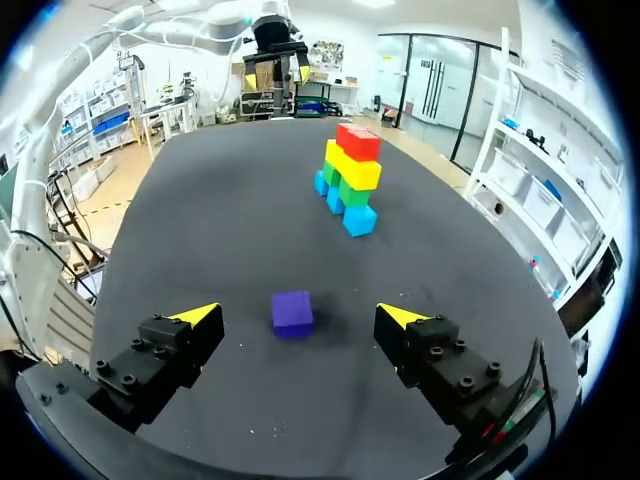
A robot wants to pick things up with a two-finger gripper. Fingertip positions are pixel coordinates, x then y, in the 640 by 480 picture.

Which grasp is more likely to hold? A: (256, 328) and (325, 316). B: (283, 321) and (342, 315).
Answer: A

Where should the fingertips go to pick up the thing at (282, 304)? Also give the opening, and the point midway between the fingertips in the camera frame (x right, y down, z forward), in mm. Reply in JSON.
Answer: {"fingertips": [[261, 321], [320, 317]], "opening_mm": 52, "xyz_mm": [-13, 75, 171]}

